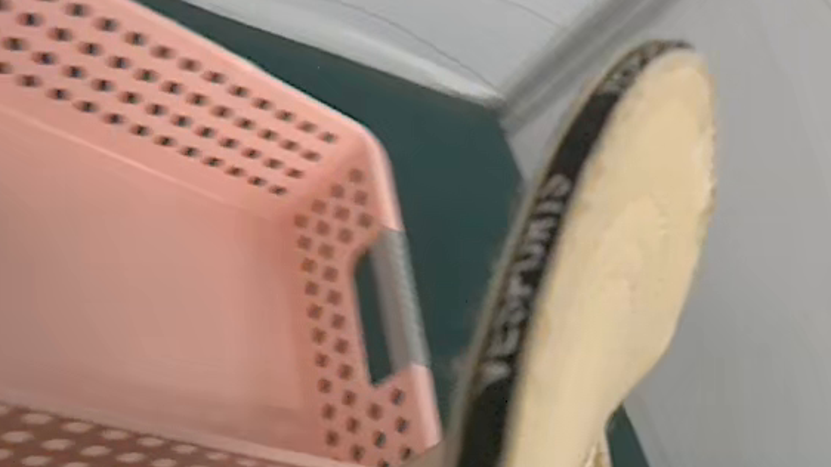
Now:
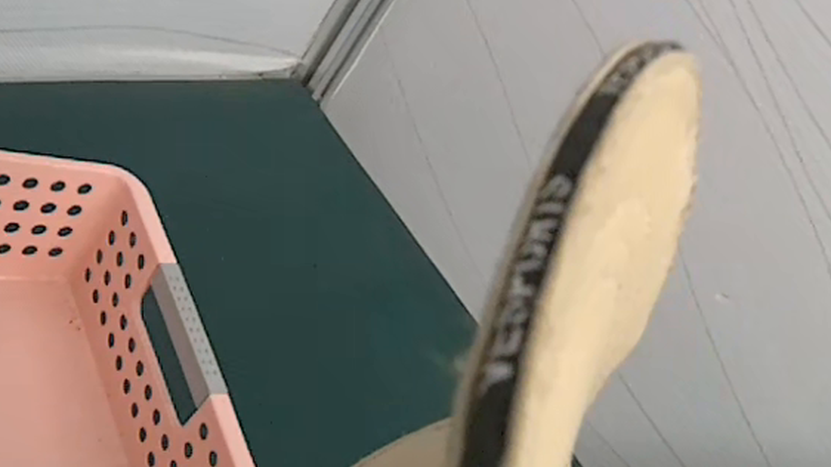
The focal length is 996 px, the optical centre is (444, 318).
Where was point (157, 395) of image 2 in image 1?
[351, 351]
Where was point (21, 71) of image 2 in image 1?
[262, 22]
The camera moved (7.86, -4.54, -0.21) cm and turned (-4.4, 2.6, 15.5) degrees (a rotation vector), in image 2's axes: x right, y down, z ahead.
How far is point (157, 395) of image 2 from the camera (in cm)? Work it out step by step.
Same point in image 1: (351, 351)
Lens distortion: small
With the camera's turn undone = (351, 351) rotated by (4.4, -2.6, -15.5) degrees = (308, 305)
Parallax in x = 308 - 157 = 151 px
Pixels from centre = 308 - 444 = -136 px
Depth = (focal length · move right - pixels from centre · move ahead) / parallax = (996 · 7.86 - (-136) · (-0.21)) / 151 = (7828.56 - 28.56) / 151 = 7800 / 151 = 51.7 cm
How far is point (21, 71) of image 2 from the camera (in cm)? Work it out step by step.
Same point in image 1: (262, 22)
Lens distortion: small, but non-square pixels can throw off triangulation
Depth ≈ 70.7 cm
